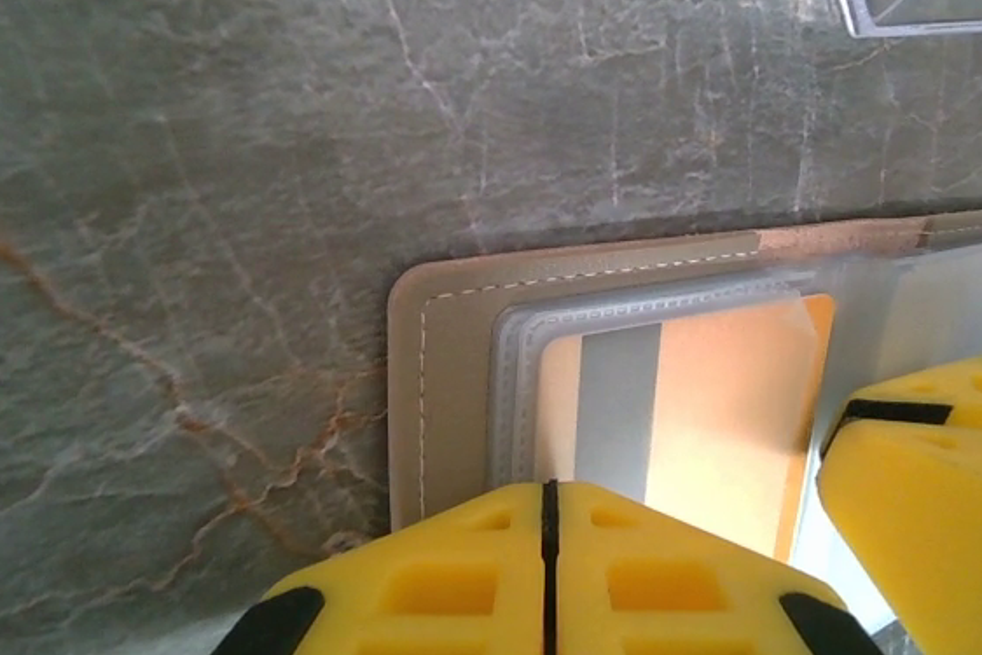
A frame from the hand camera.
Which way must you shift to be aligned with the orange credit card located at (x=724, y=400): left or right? Easy: right.
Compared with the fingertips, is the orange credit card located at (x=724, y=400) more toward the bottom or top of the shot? The orange credit card located at (x=724, y=400) is closer to the top edge than the fingertips.
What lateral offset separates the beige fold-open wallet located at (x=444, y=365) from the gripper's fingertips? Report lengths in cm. About 1.3 cm to the left, I think.
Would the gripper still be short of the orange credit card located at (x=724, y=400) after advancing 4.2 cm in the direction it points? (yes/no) no
